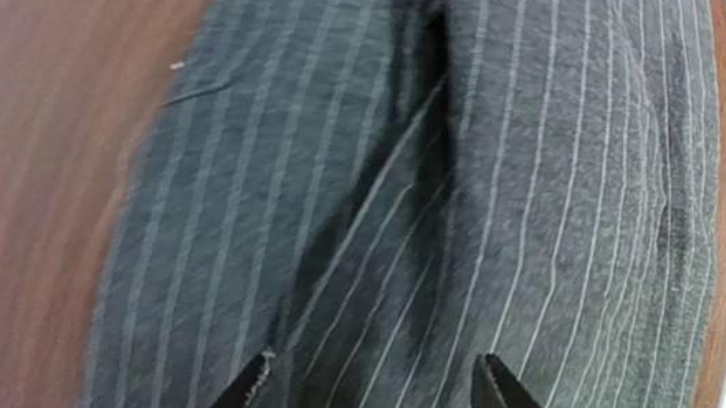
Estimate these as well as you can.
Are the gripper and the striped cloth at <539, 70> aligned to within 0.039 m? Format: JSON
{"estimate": false}

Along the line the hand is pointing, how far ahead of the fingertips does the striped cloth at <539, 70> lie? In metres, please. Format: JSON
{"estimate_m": 0.067}

